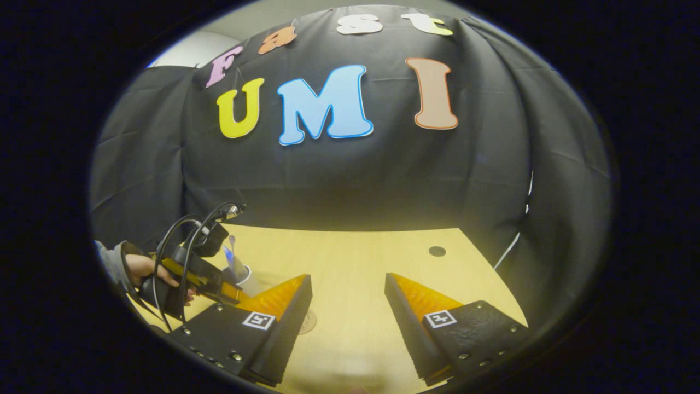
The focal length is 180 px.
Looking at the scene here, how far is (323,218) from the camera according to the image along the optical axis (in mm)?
643

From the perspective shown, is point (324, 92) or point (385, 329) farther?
point (324, 92)

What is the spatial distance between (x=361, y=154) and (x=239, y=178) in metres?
0.56

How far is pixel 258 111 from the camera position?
56.3 cm

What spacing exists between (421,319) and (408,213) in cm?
52.6

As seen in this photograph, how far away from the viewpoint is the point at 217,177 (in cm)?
67.6

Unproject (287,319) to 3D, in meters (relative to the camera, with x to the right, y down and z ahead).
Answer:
(-0.036, 0.075, 0.073)

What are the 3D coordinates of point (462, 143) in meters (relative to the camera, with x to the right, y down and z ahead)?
(0.348, -0.208, 0.440)

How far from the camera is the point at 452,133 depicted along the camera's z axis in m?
0.43

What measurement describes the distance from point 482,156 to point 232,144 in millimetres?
985

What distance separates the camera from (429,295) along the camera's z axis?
0.10 m

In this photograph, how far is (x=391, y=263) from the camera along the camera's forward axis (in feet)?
1.39

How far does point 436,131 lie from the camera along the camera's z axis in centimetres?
44.0

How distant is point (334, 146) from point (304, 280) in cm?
48.7

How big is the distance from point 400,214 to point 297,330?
539mm

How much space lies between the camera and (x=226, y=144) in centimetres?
62.0

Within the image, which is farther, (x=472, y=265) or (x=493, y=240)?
(x=493, y=240)

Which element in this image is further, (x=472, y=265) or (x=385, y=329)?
(x=472, y=265)

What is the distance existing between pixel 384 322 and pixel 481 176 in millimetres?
543

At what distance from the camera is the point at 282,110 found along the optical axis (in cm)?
54.2

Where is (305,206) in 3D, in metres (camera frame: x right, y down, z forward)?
(-0.170, 0.018, 0.642)

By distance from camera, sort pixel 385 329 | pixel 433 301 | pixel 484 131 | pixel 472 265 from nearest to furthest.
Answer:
1. pixel 433 301
2. pixel 385 329
3. pixel 472 265
4. pixel 484 131

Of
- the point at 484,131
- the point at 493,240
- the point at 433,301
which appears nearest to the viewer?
the point at 433,301
